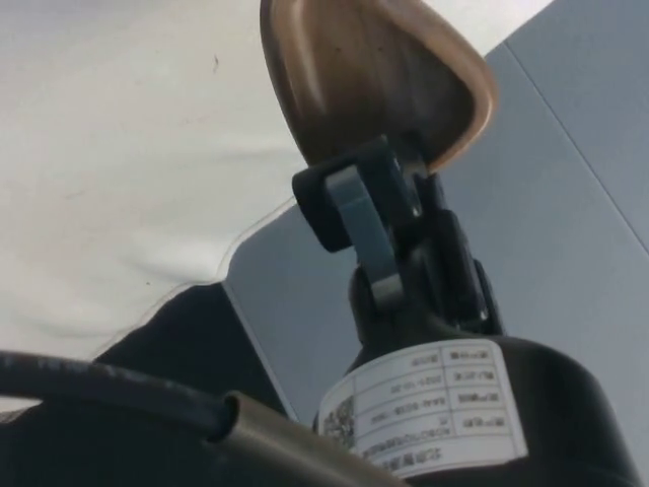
What's the distance to point (138, 221) from the camera position? (Unit: centimeters) Roughly is fine. Write numbers in words. forty-nine centimetres
How far is point (170, 227) from me, looking through this camera? (Unit: centimeters) Roughly is fine. Write numbers in words. fifty-three centimetres
Work out how far point (271, 286) is from the camera's viewpoint. (Unit: centimeters) Roughly is fine. Write numbers in words. one hundred thirty-eight centimetres
From this vantage point, how far off is point (103, 331)? (Unit: centimeters) Roughly is fine. Write numbers in words. seventy-two centimetres
More than 100 centimetres between the camera and point (137, 300)? no
15 centimetres — is point (28, 115) closer than that to the camera? no
